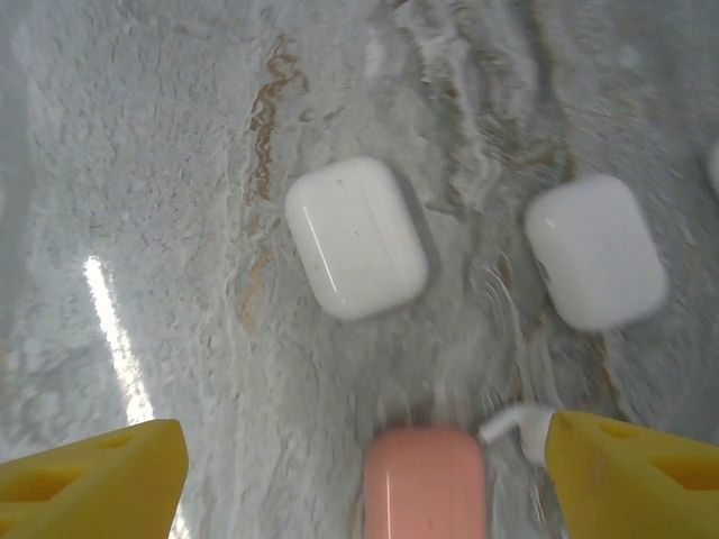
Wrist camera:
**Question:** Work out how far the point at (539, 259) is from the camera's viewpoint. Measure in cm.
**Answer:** 17.6 centimeters.

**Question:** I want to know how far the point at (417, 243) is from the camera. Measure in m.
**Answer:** 0.166 meters.

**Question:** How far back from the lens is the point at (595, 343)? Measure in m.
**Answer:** 0.184 meters.

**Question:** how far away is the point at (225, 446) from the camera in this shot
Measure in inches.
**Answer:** 6.6 inches.

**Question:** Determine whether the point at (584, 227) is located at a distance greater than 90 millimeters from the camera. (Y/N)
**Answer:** Y.

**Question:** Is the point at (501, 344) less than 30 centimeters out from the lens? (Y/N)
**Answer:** Y.

